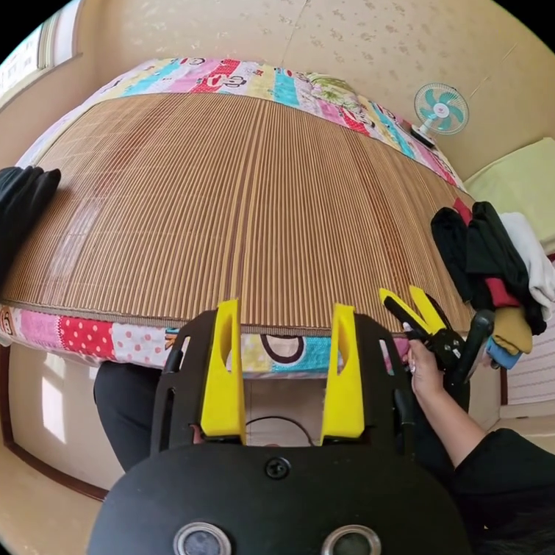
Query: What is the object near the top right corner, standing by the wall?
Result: A small electric fan
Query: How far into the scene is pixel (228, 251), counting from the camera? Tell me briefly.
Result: In camera coordinates, pixel (228, 251) has a depth of 35.2 cm.
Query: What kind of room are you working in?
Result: You are in a bedroom, in front of a bed.
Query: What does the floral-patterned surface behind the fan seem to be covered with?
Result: Patterned wallpaper
